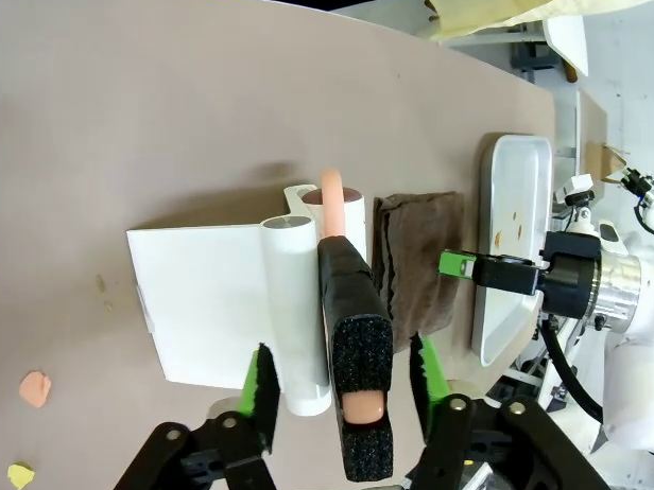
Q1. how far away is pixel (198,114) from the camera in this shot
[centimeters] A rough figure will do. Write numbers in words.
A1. Twenty-two centimetres.

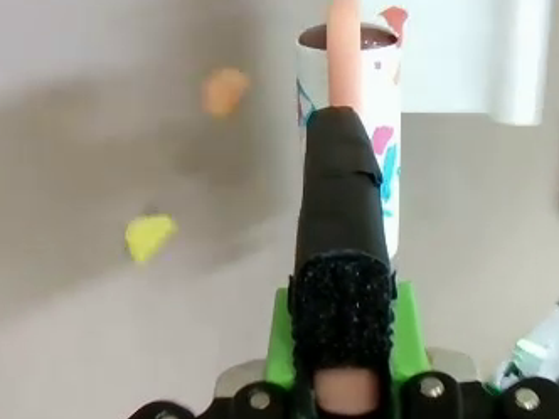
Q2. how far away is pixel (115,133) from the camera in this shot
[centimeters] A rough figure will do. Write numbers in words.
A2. Twenty-five centimetres.

